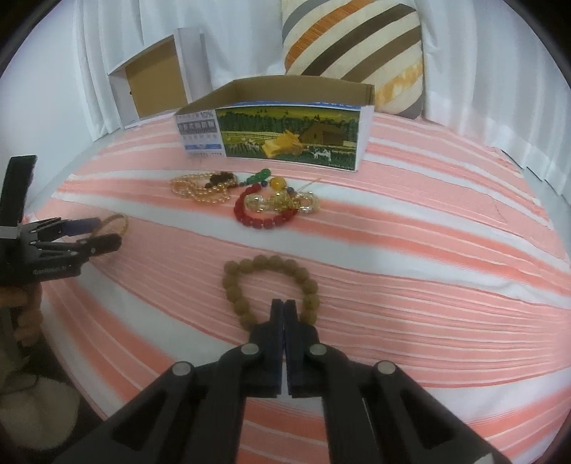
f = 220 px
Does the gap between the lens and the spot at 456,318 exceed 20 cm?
No
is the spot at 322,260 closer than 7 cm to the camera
No
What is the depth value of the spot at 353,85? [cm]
30.0 cm
